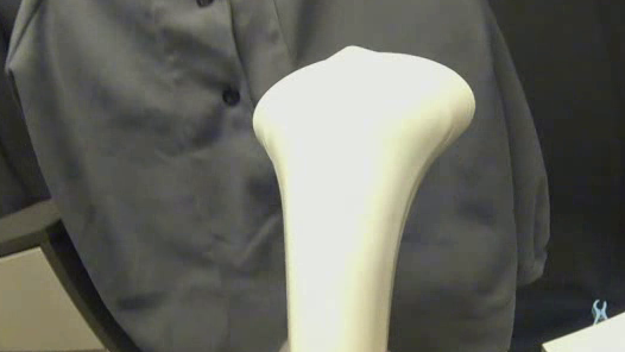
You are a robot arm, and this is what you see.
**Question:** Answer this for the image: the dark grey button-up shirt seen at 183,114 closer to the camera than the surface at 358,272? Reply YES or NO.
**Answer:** NO

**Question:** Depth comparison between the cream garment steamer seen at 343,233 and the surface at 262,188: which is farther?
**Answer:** surface at 262,188

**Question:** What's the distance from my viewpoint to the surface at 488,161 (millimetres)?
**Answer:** 288

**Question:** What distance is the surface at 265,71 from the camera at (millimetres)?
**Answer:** 299

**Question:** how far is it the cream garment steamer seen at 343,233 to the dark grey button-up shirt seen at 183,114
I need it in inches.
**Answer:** 9.4

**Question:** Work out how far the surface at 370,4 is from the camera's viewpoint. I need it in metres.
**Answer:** 0.278

